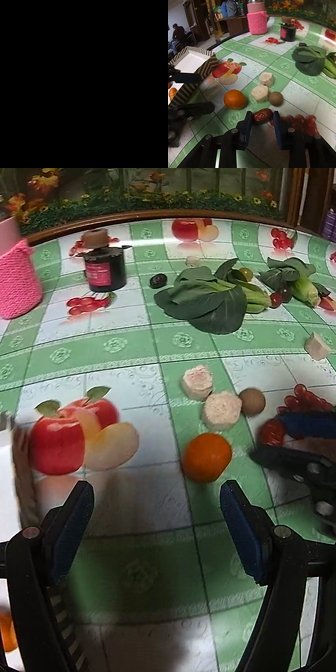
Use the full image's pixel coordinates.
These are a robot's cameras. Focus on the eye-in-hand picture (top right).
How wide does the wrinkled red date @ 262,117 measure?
0.027m
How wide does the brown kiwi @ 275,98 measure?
0.023m
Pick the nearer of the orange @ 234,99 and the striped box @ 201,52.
the orange
